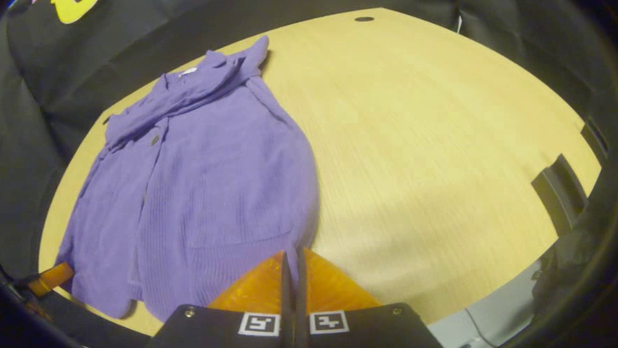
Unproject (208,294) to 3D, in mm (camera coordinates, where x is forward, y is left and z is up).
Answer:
(133, 71, -102)

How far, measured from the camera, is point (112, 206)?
0.219 m

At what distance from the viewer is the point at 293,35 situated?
457mm

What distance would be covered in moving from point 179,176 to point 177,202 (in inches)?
1.48

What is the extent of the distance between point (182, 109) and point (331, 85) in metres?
0.231

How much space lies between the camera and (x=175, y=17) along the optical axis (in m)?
0.407

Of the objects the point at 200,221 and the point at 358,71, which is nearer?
the point at 200,221

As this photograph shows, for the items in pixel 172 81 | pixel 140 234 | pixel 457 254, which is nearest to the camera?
pixel 457 254

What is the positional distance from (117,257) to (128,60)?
70.0 centimetres

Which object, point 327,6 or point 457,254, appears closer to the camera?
point 457,254

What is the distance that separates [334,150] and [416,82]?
6.24 inches

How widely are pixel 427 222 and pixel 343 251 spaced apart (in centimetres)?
6.5

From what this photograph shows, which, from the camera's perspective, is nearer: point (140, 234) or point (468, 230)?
point (468, 230)

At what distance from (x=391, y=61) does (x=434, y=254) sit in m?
0.297

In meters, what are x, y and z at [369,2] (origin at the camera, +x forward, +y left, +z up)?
(0.501, -0.209, 0.608)

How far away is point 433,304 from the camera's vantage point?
10.8cm

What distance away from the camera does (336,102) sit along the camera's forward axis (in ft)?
0.809

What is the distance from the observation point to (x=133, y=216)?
0.195m

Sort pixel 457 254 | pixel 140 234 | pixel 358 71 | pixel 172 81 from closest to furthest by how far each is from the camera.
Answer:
pixel 457 254, pixel 140 234, pixel 358 71, pixel 172 81

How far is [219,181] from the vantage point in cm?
20.2

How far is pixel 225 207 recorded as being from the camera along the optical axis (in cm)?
18.3

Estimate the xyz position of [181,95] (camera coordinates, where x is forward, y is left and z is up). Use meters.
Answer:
(0.293, 0.199, 0.136)

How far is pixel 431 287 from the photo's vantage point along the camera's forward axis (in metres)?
0.116
